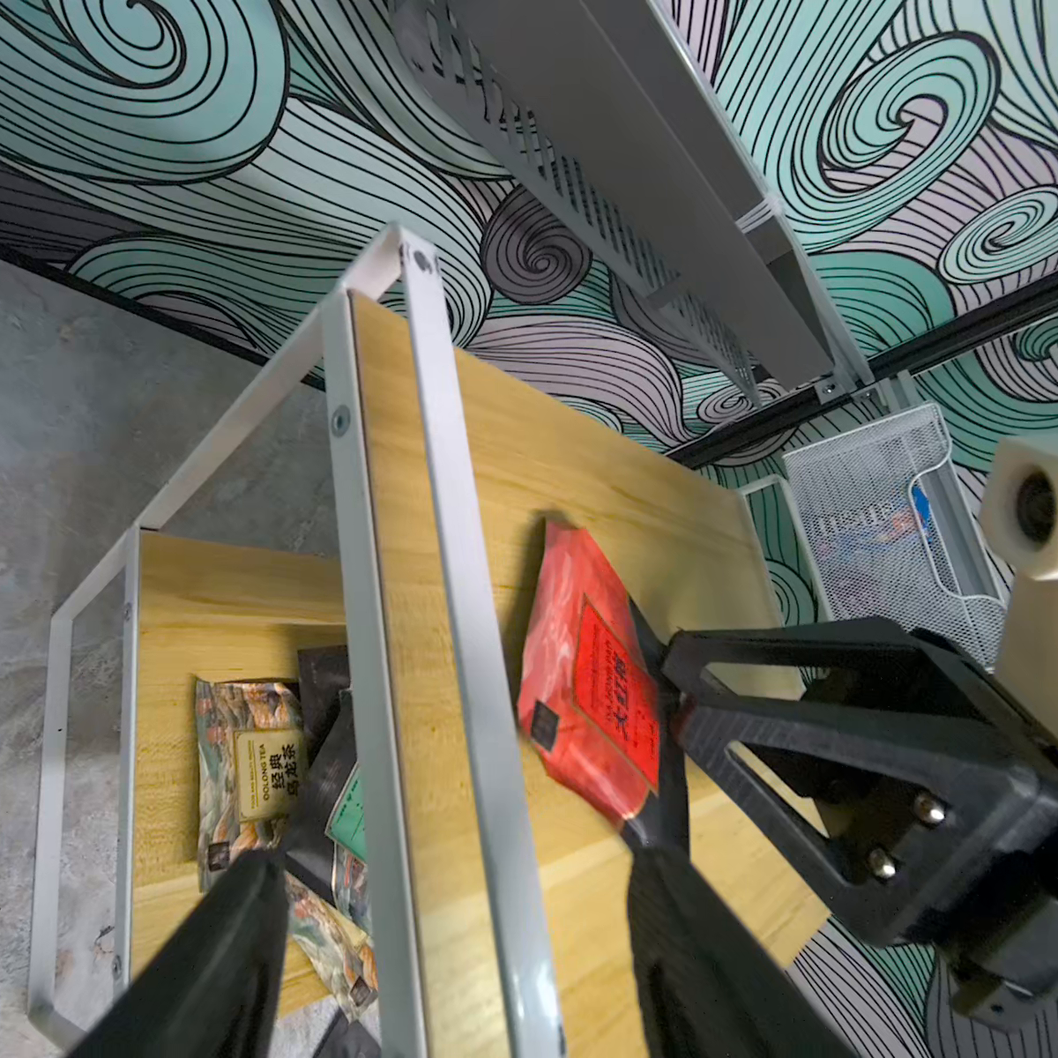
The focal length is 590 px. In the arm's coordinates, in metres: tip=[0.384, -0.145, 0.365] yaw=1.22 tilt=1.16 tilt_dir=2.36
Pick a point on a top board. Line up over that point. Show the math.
Top board: pixel (585, 450)
Going straight down, the gripper lands at: (2, 896)
Gap right in the picture: about 0.087 m
Gap up in the picture: about 0.136 m
Picture right, in the arm's axes = (cos(yaw), sin(yaw)) = (cos(1.22), sin(1.22)) = (0.344, 0.939)
Picture up, in the arm's axes = (-sin(yaw), cos(yaw)) = (-0.939, 0.344)
Move = gap right * picture right + gap up * picture up = 0.087 * (0.344, 0.939) + 0.136 * (-0.939, 0.344) = (-0.098, 0.128) m
Goal = tip + move = (0.384, -0.145) + (-0.098, 0.128) = (0.286, -0.017) m
Distance to move = sqrt((-0.098)^2 + 0.128^2) = 0.161 m
Lined up before the move (within 0.02 m)? 0.161 >= 0.02, so no
